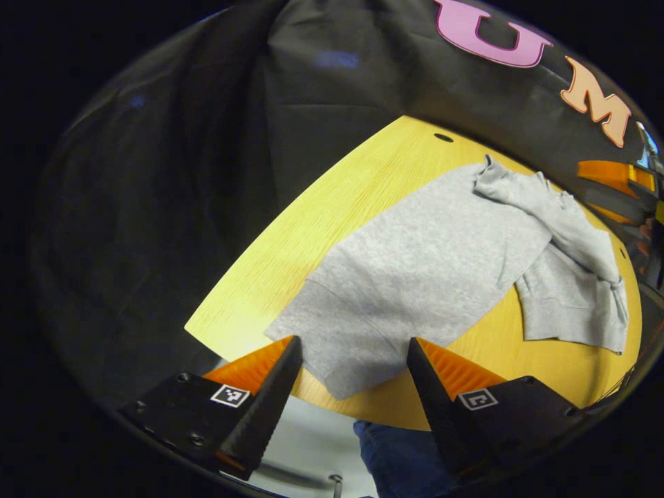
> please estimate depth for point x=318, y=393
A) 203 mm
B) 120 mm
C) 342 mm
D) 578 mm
B
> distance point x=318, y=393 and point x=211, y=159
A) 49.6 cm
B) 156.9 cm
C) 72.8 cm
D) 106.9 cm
A
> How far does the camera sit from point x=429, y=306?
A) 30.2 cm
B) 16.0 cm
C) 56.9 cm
B
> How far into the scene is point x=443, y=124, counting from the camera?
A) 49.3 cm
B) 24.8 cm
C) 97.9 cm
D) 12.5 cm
A
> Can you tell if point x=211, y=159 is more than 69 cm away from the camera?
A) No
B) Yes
A
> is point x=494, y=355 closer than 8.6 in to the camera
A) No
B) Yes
B
